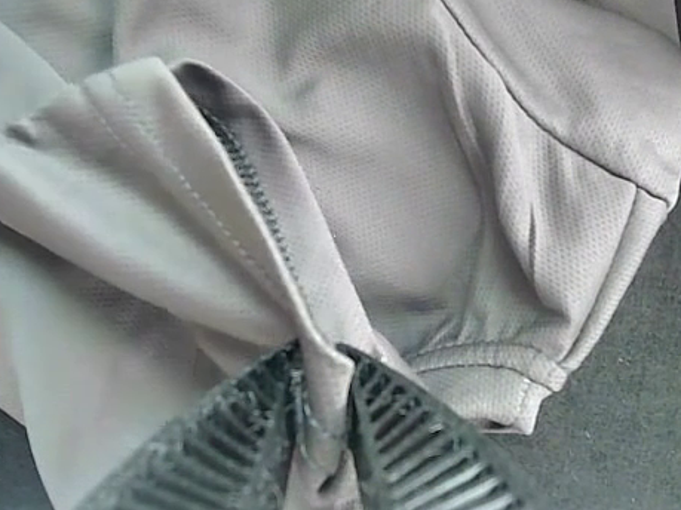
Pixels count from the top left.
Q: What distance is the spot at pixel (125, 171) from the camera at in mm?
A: 133 millimetres
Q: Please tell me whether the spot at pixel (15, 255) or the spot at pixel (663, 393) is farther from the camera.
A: the spot at pixel (663, 393)
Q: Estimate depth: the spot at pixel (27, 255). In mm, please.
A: 155 millimetres
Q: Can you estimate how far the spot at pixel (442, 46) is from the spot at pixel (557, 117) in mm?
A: 31 millimetres
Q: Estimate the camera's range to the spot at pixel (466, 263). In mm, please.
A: 163 millimetres
